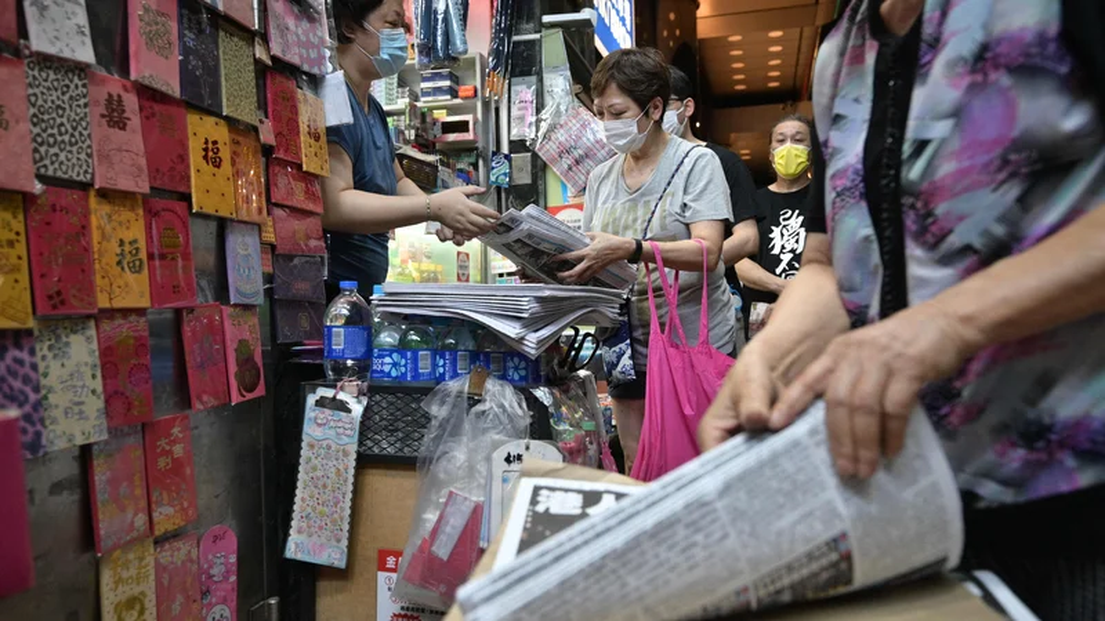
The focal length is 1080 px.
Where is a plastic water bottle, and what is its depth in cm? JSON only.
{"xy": [347, 334], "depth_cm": 225.7}
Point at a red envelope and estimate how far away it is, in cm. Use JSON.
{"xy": [61, 253], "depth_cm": 169.1}
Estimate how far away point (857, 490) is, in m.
1.115
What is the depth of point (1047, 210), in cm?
117.3
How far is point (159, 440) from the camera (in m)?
1.885
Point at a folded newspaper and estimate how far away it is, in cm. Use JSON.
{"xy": [547, 244], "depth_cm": 239.7}
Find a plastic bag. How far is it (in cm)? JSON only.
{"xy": [455, 486], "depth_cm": 211.0}
